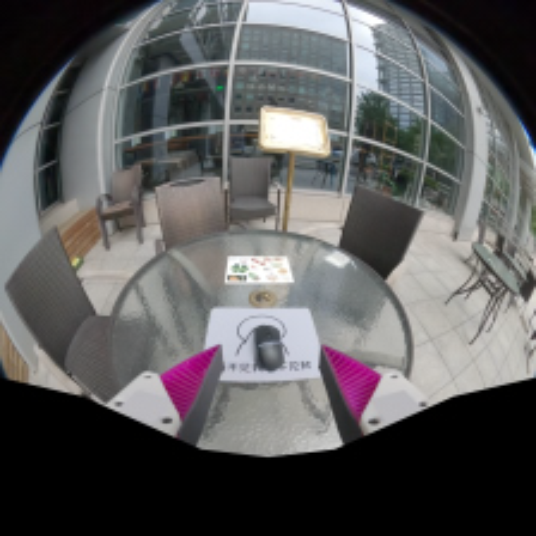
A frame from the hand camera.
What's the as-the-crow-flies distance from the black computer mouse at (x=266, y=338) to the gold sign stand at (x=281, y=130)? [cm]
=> 113.2 centimetres
